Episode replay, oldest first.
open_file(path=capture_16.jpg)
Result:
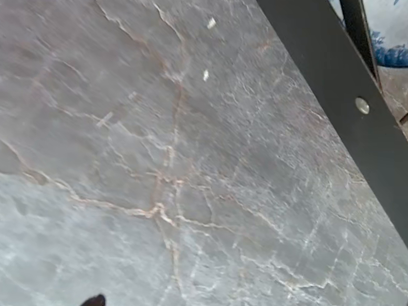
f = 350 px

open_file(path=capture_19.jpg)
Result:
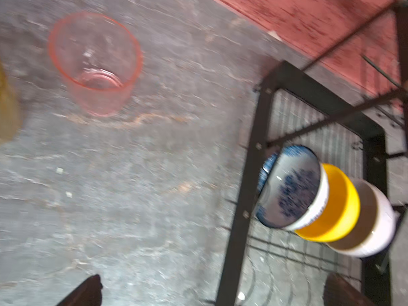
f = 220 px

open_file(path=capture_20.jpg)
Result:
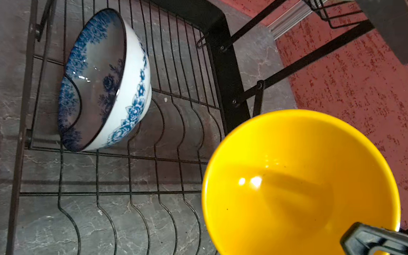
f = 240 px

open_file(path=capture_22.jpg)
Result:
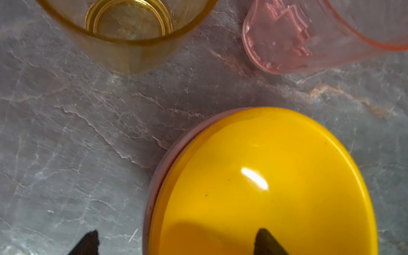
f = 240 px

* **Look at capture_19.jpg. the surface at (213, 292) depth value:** 12 inches
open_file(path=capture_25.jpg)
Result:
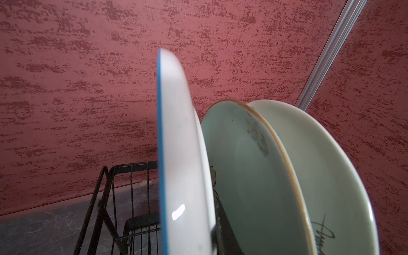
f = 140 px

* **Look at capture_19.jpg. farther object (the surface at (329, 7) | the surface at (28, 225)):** The surface at (329, 7)
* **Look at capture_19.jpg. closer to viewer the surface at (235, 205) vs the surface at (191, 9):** The surface at (235, 205)
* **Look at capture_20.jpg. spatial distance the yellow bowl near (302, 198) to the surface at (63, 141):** 8 inches
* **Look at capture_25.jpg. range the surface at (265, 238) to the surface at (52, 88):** 15 inches
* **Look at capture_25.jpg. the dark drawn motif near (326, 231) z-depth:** 4 inches
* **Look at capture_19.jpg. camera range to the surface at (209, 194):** 13 inches
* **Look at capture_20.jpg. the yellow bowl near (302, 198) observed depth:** 8 inches
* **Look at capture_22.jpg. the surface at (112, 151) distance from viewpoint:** 6 inches
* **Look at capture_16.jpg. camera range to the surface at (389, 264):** 8 inches
